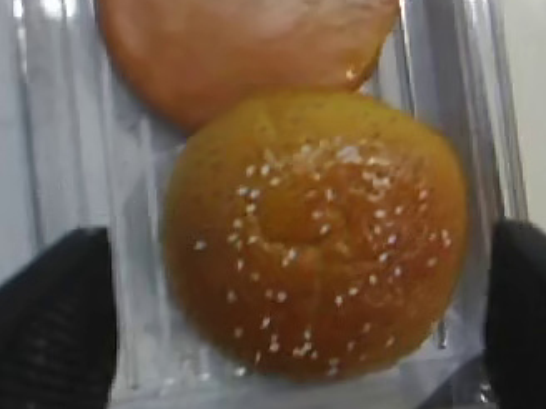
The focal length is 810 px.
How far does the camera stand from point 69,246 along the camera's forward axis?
0.363ft

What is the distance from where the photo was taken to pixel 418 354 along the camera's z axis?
0.273 meters

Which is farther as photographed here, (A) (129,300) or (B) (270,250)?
(A) (129,300)

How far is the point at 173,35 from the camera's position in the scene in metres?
0.244

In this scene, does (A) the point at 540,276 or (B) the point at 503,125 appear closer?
(A) the point at 540,276

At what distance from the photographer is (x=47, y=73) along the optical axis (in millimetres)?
265

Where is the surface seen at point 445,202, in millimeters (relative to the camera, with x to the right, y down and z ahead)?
(49, -1, 231)

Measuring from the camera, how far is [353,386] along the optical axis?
0.273 meters

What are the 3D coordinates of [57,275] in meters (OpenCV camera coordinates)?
(-0.026, 0.008, 0.101)

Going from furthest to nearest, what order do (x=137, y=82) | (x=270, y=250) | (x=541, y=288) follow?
(x=137, y=82) → (x=270, y=250) → (x=541, y=288)

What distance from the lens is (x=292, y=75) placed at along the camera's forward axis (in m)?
0.245

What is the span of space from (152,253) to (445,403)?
10.8 cm

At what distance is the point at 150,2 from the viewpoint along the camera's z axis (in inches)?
9.59

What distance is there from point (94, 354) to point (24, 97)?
0.566ft

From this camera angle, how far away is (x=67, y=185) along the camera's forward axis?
26.6cm

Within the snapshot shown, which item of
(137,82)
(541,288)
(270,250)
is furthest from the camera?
(137,82)

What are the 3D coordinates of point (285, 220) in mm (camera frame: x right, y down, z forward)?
(3, 4, 221)

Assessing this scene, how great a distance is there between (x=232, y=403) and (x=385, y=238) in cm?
8.5

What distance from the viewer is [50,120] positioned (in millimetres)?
265

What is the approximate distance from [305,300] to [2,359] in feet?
0.493

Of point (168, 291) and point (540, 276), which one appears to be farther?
point (168, 291)

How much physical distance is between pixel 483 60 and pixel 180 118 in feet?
0.315

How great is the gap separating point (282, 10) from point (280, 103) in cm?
3.5
